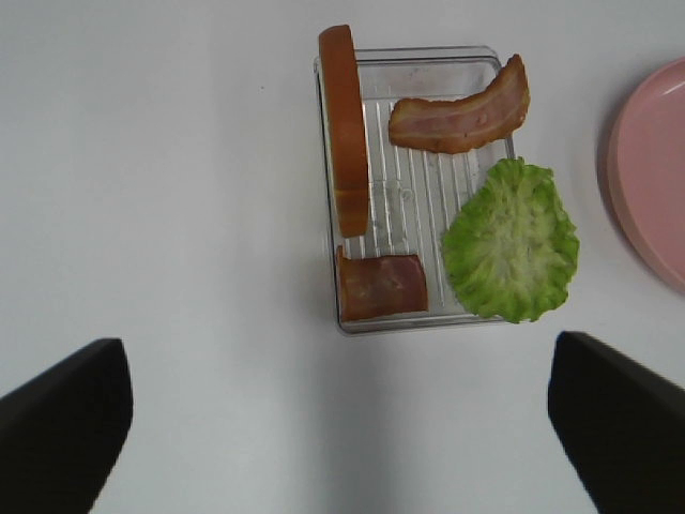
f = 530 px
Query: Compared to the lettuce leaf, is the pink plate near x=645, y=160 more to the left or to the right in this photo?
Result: right
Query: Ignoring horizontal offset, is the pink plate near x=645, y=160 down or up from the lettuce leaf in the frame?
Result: up
